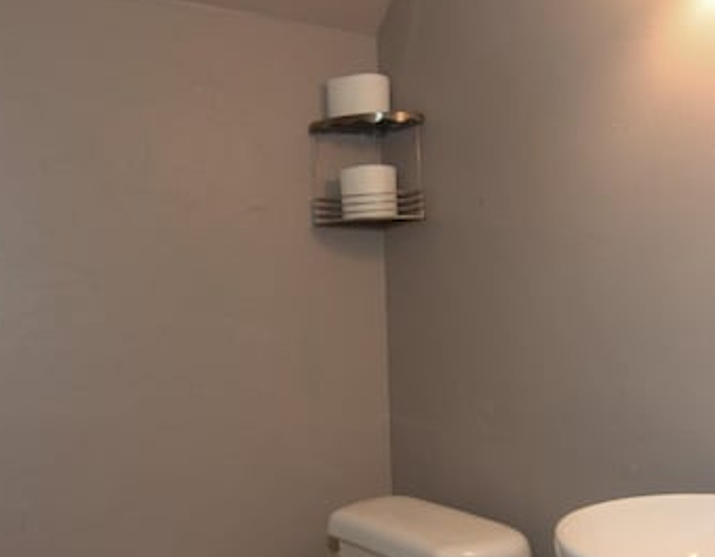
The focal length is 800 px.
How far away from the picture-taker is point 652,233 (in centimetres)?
130

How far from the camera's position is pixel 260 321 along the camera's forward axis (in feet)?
6.45

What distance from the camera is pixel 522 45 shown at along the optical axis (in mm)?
1598

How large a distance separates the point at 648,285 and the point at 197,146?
3.59 feet

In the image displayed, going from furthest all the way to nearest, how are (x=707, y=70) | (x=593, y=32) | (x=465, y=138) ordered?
(x=465, y=138) > (x=593, y=32) > (x=707, y=70)

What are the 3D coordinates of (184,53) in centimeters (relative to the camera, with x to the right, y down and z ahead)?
(-38, -50, 193)

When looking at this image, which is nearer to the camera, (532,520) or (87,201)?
(532,520)

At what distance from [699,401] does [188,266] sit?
1175mm

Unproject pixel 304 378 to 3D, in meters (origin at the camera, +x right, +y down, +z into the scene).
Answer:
(-0.13, 0.25, 2.00)

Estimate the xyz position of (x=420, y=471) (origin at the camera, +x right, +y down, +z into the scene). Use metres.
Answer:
(0.16, 0.48, 1.94)

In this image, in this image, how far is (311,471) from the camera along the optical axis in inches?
78.4

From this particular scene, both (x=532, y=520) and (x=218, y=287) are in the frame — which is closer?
(x=532, y=520)

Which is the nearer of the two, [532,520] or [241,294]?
[532,520]

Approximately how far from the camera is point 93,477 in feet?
5.89

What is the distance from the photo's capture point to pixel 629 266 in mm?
1340

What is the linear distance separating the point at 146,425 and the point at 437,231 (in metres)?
0.79

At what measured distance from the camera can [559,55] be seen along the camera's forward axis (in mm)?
1500

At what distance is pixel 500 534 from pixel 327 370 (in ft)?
2.27

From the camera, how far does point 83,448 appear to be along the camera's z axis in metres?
1.79

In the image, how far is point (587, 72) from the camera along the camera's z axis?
144cm

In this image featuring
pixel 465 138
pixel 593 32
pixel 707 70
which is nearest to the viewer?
pixel 707 70

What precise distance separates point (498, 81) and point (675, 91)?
474 millimetres

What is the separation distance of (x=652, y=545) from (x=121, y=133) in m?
1.40
